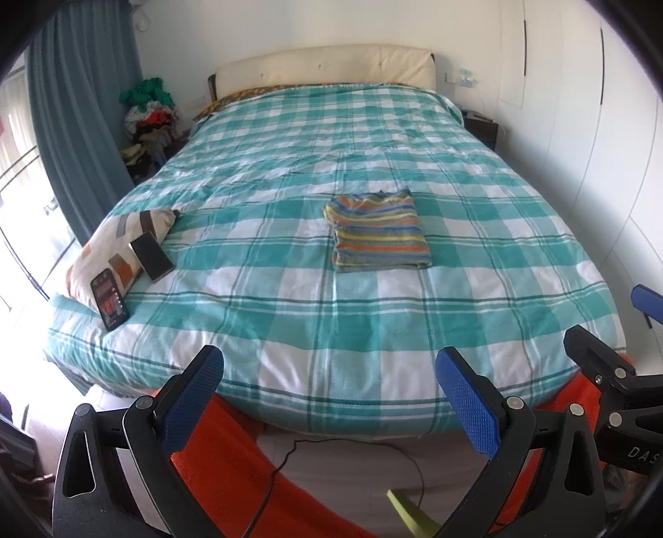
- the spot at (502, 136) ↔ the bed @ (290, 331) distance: 2140 millimeters
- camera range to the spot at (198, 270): 526 millimeters
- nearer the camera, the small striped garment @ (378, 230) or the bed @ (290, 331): The bed
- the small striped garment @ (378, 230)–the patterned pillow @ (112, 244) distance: 727 millimeters
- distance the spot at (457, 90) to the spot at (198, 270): 2233 millimeters
